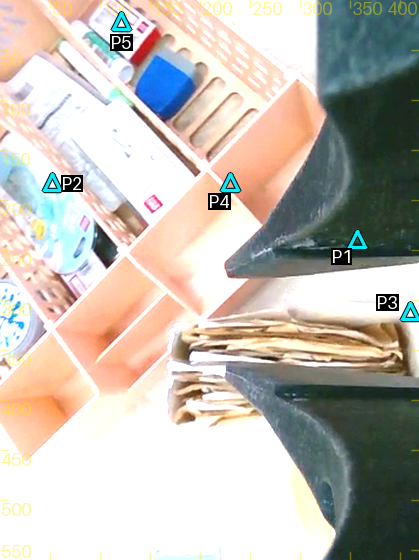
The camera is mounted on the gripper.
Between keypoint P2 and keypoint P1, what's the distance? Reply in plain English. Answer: distance from keypoint P2 to keypoint P1 is roughly 406 mm
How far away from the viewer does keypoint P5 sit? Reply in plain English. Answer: The camera is separated from keypoint P5 by 463 mm.
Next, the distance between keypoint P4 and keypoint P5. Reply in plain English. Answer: Keypoint P4 and keypoint P5 are 216 mm apart.
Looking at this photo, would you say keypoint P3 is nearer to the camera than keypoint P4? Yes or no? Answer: Yes.
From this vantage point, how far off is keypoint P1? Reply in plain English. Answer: Keypoint P1 has a depth from the camera of 76 mm.
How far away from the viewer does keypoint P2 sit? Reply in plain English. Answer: Keypoint P2 sits 438 mm from the camera.
